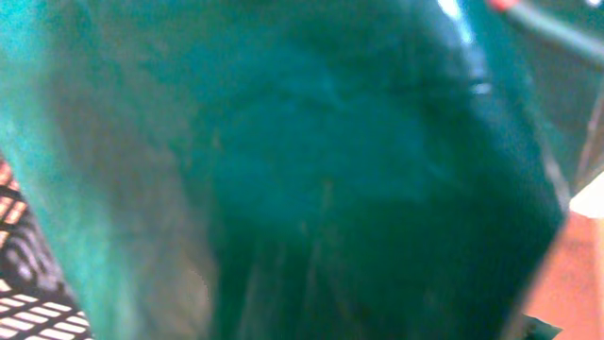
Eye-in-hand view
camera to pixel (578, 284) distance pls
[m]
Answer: 0.578 m
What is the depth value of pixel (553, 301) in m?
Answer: 0.555 m
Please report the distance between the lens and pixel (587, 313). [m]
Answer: 0.563 m
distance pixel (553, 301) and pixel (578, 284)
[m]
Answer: 0.073 m
